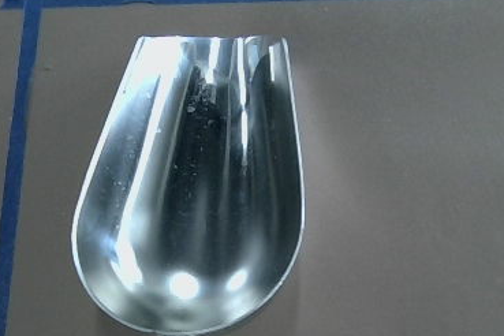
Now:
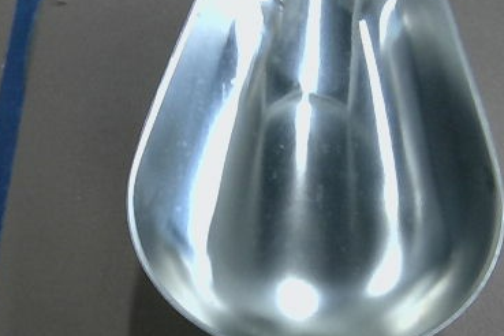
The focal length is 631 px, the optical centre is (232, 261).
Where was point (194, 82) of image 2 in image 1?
[120, 142]
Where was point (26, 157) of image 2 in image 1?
[29, 185]
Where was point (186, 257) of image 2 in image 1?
[114, 263]
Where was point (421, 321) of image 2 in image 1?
[258, 304]
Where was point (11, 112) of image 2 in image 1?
[18, 152]
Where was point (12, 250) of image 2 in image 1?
[23, 249]
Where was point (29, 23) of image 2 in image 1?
[26, 85]
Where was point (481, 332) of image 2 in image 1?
[325, 304]
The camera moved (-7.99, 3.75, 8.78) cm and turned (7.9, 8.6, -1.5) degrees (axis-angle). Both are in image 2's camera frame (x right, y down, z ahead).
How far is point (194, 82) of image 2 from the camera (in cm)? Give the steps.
Match in image 1: (120, 142)
Lens distortion: small
Corrected for the turn = (120, 142) rotated by (-7.9, -8.6, 1.5) degrees = (24, 223)
Shift in x = 24 - 194 = -170 px
Pixels from centre = 24 - 232 = -208 px
Depth = (focal length * move right - pixels from centre * move ahead) / shift = (631 * (-7.99) - (-208) * 8.78) / (-170) = (-5041.69 - (-1826.24)) / (-170) = -3215.45 / (-170) = 18.9 cm
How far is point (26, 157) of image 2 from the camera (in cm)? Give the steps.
Match in image 1: (29, 185)
Lens distortion: small
Corrected for the turn = (29, 185) rotated by (-7.9, -8.6, 1.5) degrees = (-79, 264)
Shift in y = 264 - 157 = 107 px
Pixels from centre = 264 - 261 = 3 px
Depth = (focal length * move down - pixels from centre * move ahead) / shift = (631 * 3.75 - 3 * 8.78) / 107 = (2366.25 - 26.34) / 107 = 2339.91 / 107 = 21.9 cm
